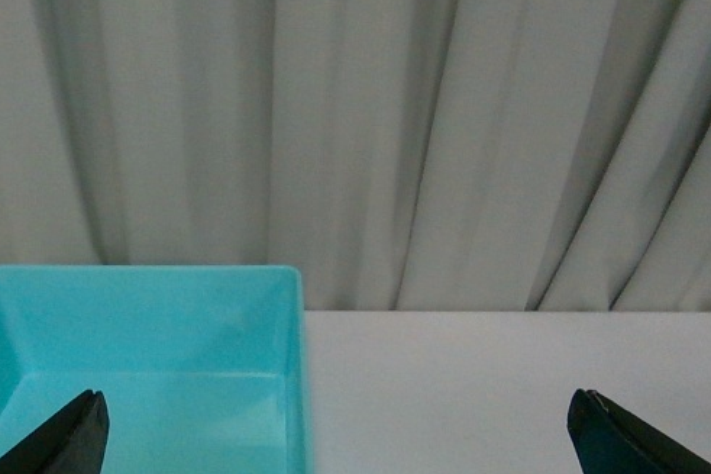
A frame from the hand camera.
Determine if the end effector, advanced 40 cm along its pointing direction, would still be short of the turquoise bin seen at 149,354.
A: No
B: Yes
A
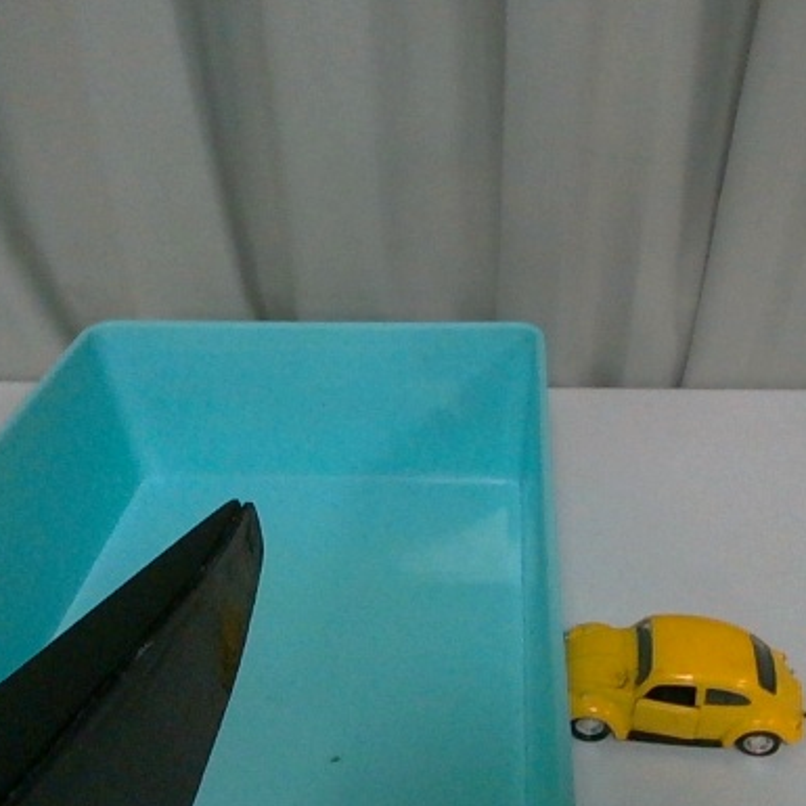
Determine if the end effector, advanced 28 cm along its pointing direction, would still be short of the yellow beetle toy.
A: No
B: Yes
A
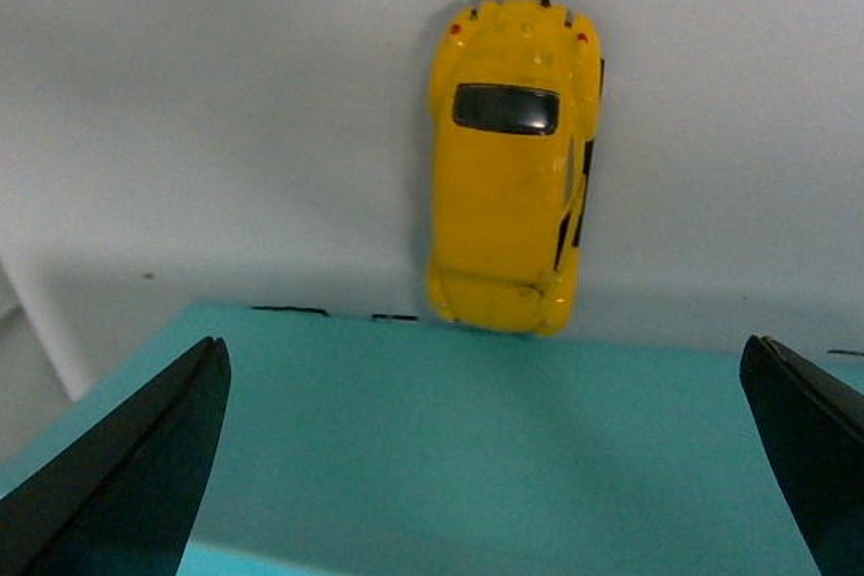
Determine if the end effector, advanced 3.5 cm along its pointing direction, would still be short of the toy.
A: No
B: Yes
B
